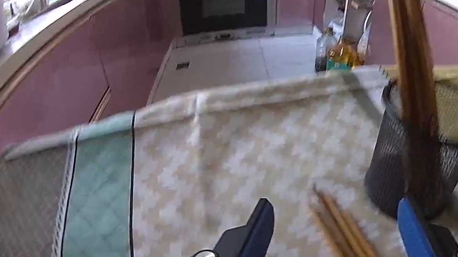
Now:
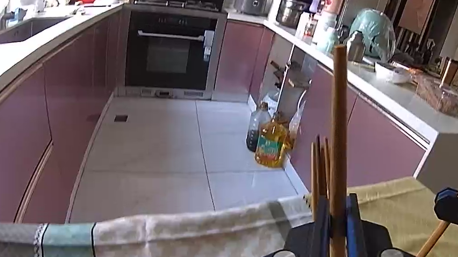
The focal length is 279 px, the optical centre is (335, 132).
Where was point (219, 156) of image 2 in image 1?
hidden
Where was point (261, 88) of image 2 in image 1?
[324, 17]
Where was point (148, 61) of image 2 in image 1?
[203, 9]
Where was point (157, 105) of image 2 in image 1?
[218, 48]
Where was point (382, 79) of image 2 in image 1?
out of view
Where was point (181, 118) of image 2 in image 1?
[245, 55]
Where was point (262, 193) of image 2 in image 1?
hidden
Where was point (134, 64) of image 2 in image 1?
[189, 14]
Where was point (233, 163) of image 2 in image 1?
hidden
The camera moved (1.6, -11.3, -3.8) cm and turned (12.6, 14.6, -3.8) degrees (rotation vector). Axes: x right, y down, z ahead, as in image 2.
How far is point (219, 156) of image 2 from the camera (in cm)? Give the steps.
In image 1: hidden, so can't triangulate
Estimated depth ≈ 169.0 cm
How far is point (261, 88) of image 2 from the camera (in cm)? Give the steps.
In image 1: (324, 17)
Lens distortion: too large to triangulate
Estimated depth ≈ 221.3 cm
